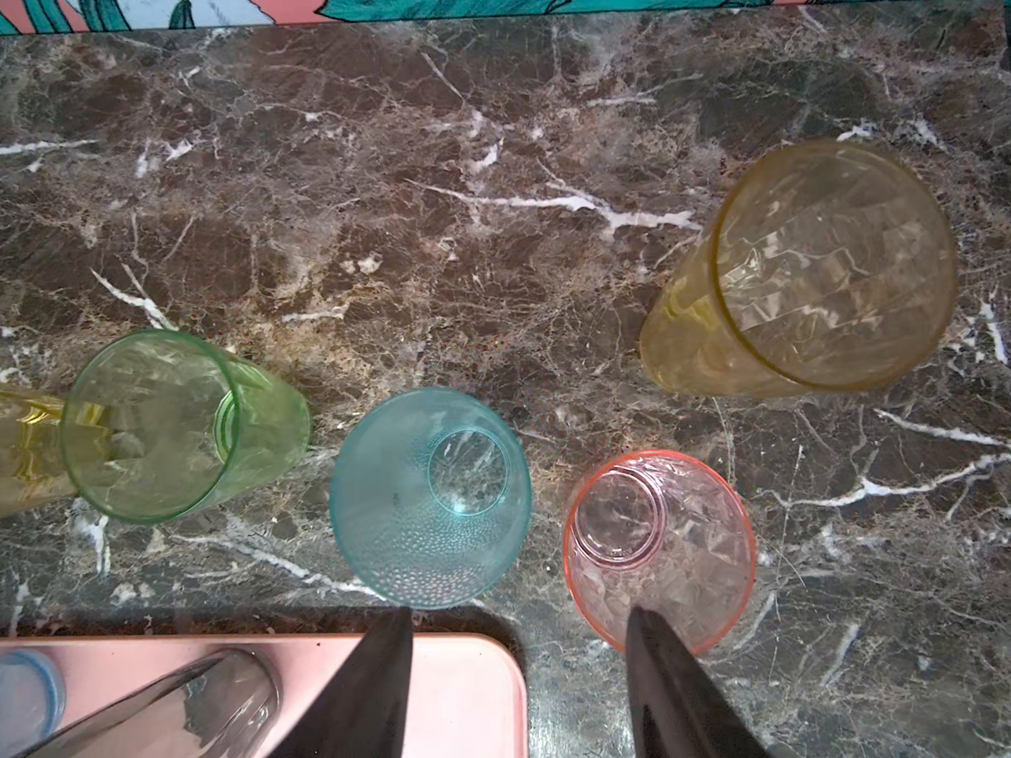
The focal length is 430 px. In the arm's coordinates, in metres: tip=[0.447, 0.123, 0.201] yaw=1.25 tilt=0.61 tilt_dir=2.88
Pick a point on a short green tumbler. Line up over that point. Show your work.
Short green tumbler: pixel (148, 393)
Where the gripper would land: (518, 559)
Gap right in the image: about -0.197 m
Gap up in the image: about 0.069 m
Image right, in the arm's axes = (cos(yaw), sin(yaw)) = (cos(1.25), sin(1.25)) = (0.315, 0.949)
Image up, in the arm's axes = (-sin(yaw), cos(yaw)) = (-0.949, 0.315)
Move = gap right * image right + gap up * image up = -0.197 * (0.315, 0.949) + 0.069 * (-0.949, 0.315) = (-0.128, -0.165) m
Target = tip + move = (0.447, 0.123) + (-0.128, -0.165) = (0.319, -0.042) m
Distance to move = sqrt((-0.128)^2 + (-0.165)^2) = 0.209 m
Lined up before moving (within 0.02 m)? 0.209 >= 0.02, so no
